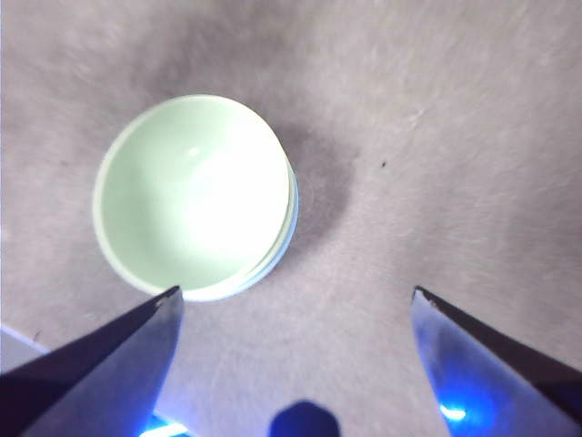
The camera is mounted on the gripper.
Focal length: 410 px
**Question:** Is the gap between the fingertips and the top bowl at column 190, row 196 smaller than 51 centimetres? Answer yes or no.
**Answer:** yes

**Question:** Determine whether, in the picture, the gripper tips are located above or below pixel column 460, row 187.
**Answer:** below

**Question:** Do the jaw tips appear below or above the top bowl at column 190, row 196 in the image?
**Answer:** below

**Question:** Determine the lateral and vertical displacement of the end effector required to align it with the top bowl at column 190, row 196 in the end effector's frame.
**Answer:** 9.1 centimetres left; 3.7 centimetres down

